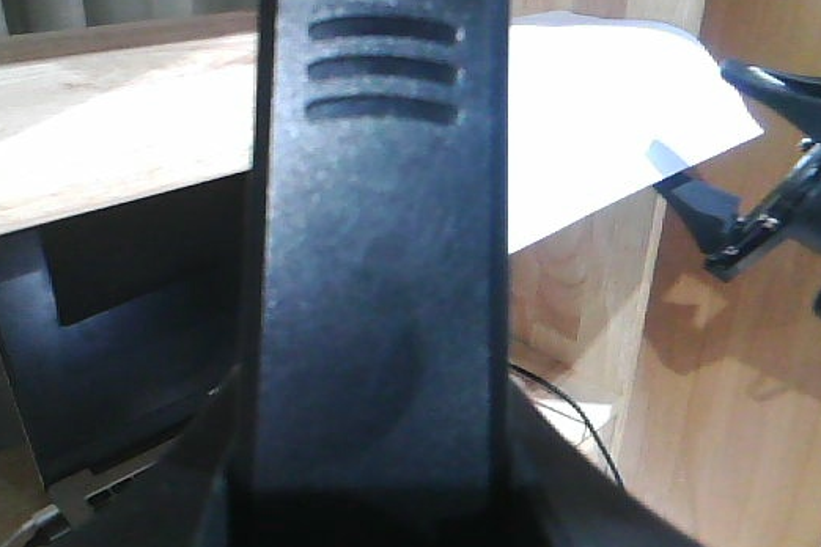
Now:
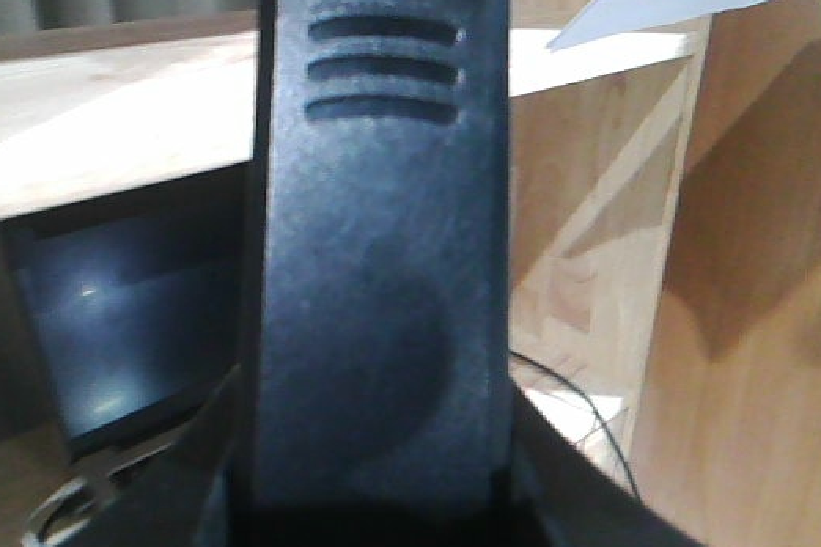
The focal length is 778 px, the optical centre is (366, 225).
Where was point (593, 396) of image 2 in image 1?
[583, 405]
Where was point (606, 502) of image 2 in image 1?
on the gripper
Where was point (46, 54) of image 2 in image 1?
[15, 61]
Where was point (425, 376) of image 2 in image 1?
moved
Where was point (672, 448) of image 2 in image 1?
[660, 454]
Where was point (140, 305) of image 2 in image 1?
[117, 321]
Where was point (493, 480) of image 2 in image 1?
on the gripper
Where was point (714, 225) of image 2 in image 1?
hidden
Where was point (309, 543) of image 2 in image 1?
on the gripper
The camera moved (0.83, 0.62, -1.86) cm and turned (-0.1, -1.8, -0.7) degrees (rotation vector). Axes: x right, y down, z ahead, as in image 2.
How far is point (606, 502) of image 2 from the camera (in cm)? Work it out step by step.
Match in image 1: it moves with the camera, so can't triangulate
Depth ≈ 7.5 cm
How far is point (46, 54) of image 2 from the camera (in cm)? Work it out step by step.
Match in image 1: (15, 61)
Lens distortion: small
Corrected for the turn = (15, 61) rotated by (0.1, 1.8, 0.7) degrees = (46, 58)
Disparity in y = 58 − 54 = 4 px, too small to triangulate
Depth ≈ 49.6 cm
